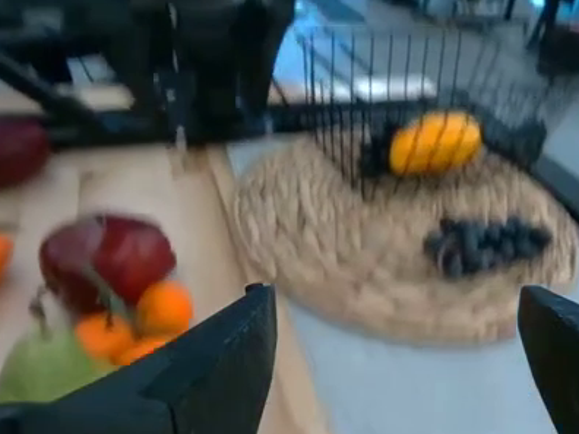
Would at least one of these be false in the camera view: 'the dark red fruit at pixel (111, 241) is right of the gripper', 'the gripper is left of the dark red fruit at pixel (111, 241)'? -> yes
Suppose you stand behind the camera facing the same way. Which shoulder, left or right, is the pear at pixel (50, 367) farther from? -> right
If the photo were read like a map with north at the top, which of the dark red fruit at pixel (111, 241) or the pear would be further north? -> the dark red fruit
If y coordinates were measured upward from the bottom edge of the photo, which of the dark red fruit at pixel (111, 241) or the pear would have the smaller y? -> the pear
